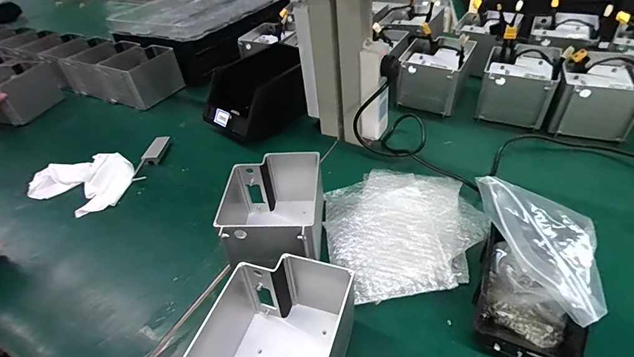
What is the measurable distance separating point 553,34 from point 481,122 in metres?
0.279

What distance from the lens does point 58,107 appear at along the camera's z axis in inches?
37.03

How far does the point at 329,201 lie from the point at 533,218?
30.2cm

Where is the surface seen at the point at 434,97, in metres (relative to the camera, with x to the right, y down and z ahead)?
(0.242, -0.168, 0.749)

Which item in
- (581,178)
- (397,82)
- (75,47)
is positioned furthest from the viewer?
(75,47)

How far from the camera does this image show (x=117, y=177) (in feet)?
2.259

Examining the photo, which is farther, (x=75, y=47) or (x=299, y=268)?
(x=75, y=47)

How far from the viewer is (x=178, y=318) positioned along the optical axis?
0.479 meters

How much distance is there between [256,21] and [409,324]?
931 millimetres

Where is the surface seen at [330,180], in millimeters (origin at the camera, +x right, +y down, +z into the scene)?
(24, 3, 653)

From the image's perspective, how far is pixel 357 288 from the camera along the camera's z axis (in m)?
0.478

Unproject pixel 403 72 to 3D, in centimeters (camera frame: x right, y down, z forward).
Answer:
(17.8, -21.8, 75.1)

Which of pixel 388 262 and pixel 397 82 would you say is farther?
pixel 397 82

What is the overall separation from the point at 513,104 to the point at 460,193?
0.251 meters

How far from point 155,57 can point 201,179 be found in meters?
0.417

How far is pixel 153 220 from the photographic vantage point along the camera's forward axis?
0.626 m

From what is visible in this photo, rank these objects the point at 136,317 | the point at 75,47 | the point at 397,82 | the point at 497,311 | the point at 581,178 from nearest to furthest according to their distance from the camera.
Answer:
the point at 497,311, the point at 136,317, the point at 581,178, the point at 397,82, the point at 75,47

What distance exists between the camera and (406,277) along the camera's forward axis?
0.474 m

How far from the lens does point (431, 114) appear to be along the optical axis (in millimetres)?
778

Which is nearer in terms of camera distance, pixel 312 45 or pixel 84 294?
pixel 84 294

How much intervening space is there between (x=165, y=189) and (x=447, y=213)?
19.81 inches

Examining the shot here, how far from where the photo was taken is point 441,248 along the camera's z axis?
19.65 inches

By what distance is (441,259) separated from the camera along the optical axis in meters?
0.485
